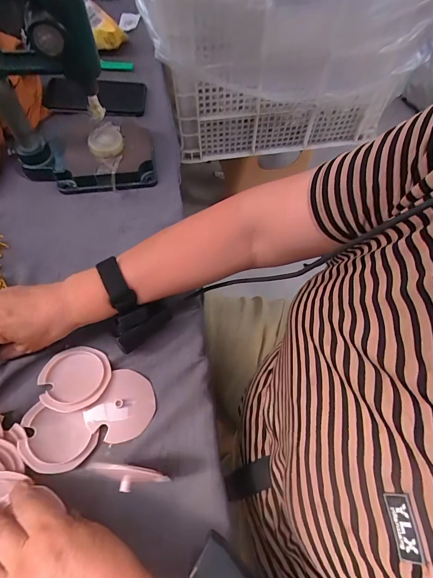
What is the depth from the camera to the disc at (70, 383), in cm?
36.9
